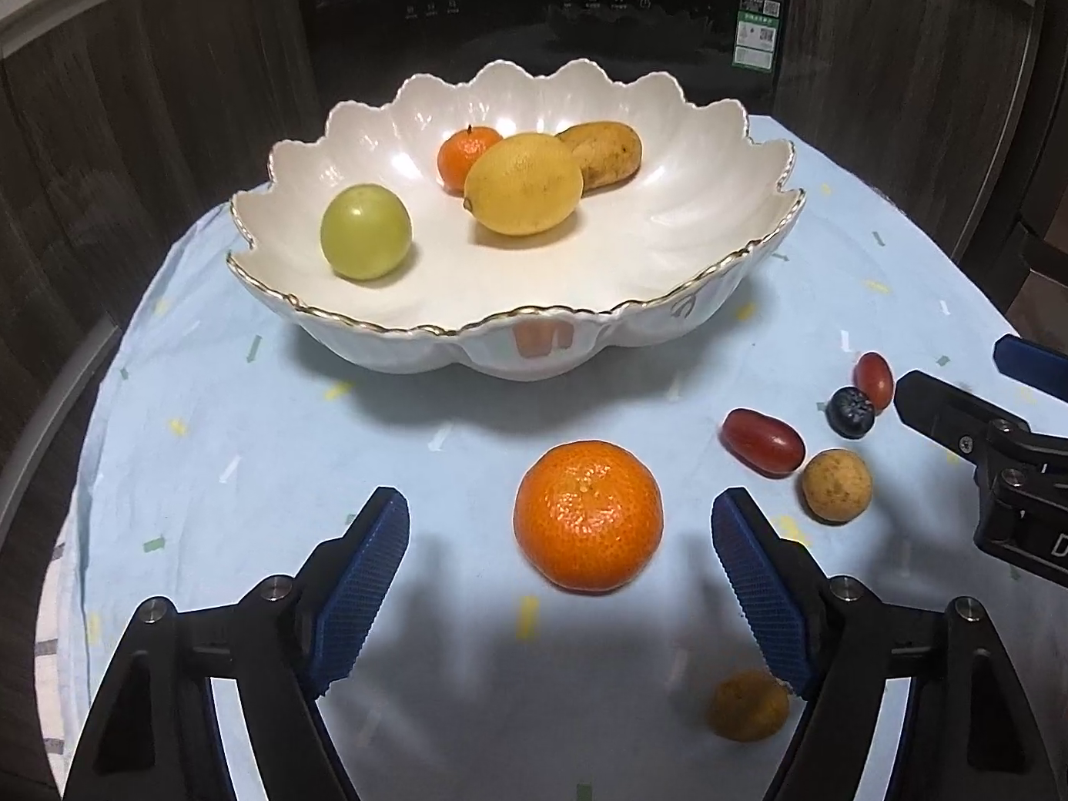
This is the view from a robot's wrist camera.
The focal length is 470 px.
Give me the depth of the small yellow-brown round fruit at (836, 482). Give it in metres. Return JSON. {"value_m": 0.138}
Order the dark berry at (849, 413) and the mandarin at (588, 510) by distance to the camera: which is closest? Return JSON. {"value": "mandarin"}
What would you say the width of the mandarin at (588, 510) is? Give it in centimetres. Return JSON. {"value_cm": 4.4}
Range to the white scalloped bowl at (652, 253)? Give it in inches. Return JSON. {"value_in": 9.5}
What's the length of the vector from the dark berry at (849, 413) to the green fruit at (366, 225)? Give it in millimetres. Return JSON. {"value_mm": 229}
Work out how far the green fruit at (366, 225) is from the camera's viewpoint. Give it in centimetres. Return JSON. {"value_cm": 20.3}
